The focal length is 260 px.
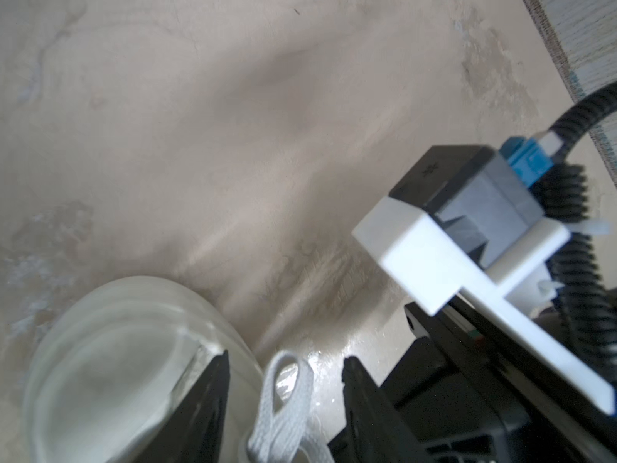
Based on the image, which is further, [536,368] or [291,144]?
[291,144]

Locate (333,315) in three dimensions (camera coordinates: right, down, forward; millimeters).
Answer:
(17, 58, 197)

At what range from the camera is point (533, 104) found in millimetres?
313

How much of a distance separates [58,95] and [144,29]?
63 mm

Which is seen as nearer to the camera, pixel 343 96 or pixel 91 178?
pixel 91 178

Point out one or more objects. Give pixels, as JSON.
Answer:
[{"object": "off-white laces", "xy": [285, 400]}]

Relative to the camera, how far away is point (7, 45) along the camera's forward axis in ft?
0.400

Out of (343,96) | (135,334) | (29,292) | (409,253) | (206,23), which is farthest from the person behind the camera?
(343,96)

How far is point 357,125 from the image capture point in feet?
0.698

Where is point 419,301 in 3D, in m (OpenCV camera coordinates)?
(0.034, 0.020, 0.086)

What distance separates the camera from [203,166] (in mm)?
162

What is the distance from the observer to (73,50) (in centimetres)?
13.4

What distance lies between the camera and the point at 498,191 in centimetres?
8.1

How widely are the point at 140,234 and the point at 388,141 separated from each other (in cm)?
19.8

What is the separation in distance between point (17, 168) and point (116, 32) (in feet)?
0.303

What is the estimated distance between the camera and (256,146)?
0.177m

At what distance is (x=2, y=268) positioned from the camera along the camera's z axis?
119mm

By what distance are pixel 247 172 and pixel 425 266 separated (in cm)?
12.9
